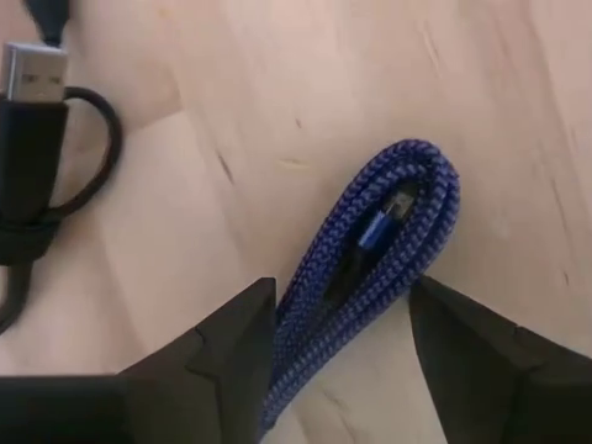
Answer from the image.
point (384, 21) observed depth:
10.0 centimeters
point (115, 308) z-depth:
12.6 centimeters
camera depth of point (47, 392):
3.5 centimeters
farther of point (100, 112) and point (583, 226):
Point (100, 112)
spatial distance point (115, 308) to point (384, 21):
11.4 centimeters
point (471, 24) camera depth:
9.6 centimeters
